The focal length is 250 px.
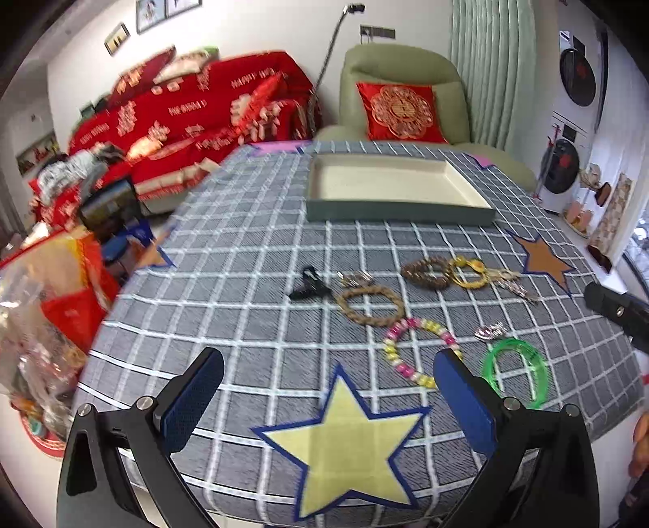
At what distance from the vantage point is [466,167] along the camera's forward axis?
53.2cm

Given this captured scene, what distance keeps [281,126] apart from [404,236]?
86.2 cm

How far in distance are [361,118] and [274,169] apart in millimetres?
882

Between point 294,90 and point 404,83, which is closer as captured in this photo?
point 404,83

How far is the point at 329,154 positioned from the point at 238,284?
337mm

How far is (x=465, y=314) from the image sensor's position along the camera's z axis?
22.1cm

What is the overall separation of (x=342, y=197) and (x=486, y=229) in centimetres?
23.4

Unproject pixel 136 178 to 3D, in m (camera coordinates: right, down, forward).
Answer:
(-1.074, -0.561, 1.020)

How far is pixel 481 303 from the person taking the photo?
0.231 meters

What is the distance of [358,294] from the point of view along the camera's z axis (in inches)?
9.58

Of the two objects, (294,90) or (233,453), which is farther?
(294,90)

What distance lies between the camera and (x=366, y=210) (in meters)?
0.318

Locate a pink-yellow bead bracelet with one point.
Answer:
(410, 351)

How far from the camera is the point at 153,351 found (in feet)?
0.636

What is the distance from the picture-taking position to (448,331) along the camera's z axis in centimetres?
21.0

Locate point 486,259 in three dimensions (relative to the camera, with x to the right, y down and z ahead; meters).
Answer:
(0.207, -0.024, 0.278)

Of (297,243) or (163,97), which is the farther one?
(163,97)

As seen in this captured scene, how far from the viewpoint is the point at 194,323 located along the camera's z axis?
0.720 feet

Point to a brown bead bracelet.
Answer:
(426, 273)

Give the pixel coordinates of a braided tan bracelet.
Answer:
[371,305]

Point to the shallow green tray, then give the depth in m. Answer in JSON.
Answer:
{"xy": [400, 213], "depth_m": 0.320}
